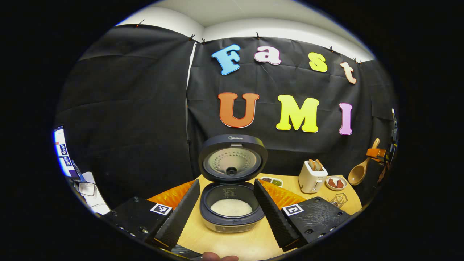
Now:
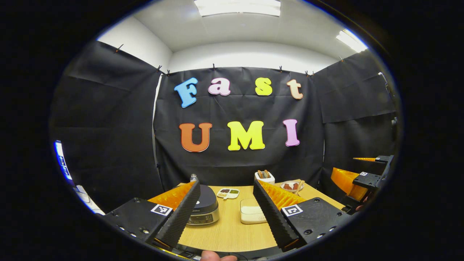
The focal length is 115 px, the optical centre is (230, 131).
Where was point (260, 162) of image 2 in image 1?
[310, 149]
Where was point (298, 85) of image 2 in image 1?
[351, 69]
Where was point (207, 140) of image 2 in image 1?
[251, 113]
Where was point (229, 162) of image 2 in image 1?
[275, 145]
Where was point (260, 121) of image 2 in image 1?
[316, 100]
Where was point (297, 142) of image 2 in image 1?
[350, 131]
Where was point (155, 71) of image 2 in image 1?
[187, 40]
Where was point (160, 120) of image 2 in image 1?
[194, 88]
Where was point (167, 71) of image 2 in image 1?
[202, 40]
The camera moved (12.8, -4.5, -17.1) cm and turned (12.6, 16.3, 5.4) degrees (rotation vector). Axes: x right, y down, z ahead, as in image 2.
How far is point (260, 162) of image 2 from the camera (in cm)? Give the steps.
Match in image 1: (310, 149)
Lens distortion: too large to triangulate
Depth by eye ≈ 97.4 cm
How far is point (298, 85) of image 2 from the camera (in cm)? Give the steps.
Match in image 1: (351, 69)
Lens distortion: too large to triangulate
Depth by eye ≈ 102.9 cm
